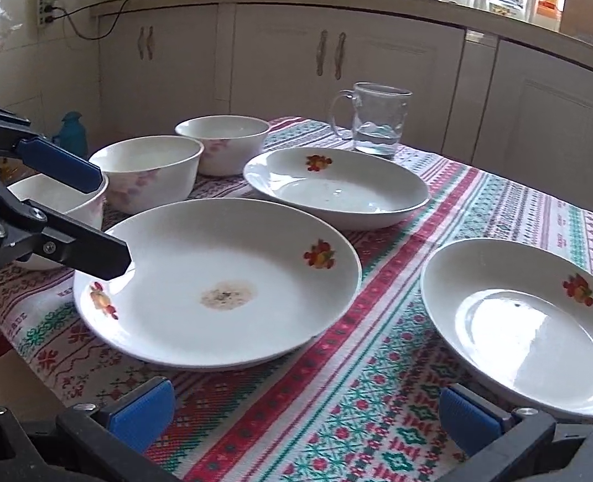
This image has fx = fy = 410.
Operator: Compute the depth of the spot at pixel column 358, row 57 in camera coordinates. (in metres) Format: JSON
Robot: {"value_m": 1.087}
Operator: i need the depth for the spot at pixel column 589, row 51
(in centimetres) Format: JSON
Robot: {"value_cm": 70.9}
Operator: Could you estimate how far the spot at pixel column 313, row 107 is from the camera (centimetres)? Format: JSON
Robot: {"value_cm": 123.0}
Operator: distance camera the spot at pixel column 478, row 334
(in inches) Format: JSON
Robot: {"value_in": 9.8}
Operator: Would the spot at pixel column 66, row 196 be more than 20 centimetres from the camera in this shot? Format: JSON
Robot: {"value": true}
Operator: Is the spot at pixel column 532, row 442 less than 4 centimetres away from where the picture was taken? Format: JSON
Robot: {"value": false}
